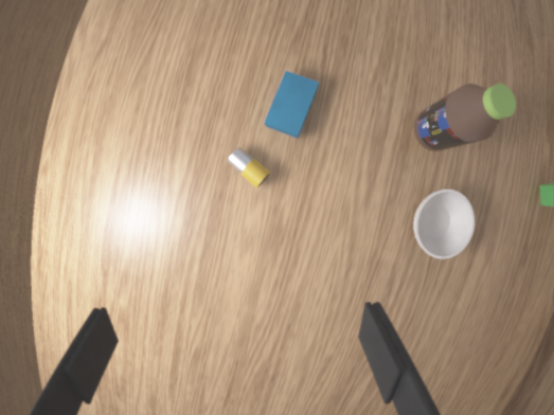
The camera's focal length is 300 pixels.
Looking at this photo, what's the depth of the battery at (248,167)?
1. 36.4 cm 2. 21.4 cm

1. 36.4 cm

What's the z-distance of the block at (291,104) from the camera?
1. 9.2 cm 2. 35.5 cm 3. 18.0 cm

2. 35.5 cm

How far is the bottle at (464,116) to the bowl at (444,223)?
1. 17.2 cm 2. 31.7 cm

1. 17.2 cm

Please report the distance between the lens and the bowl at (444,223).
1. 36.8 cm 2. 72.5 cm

1. 36.8 cm

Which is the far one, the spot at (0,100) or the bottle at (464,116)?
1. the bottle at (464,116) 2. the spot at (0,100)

2. the spot at (0,100)

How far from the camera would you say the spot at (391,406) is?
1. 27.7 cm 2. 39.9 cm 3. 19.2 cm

2. 39.9 cm

